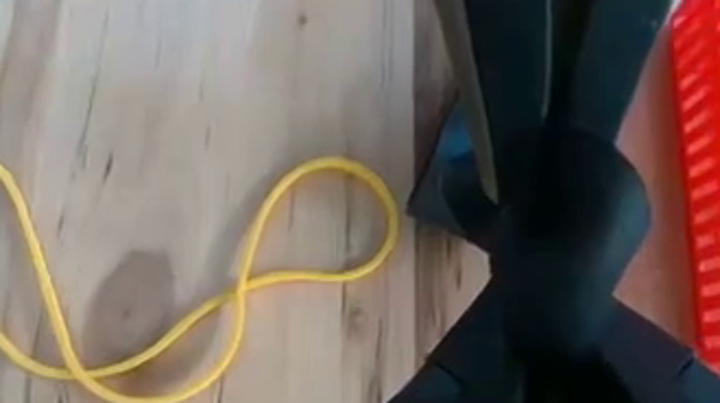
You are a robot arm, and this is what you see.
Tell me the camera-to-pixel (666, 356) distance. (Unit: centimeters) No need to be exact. 7 centimetres
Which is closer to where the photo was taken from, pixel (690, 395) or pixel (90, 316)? Pixel (690, 395)
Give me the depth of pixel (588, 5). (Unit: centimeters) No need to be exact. 7 centimetres
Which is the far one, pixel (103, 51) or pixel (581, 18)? Pixel (103, 51)
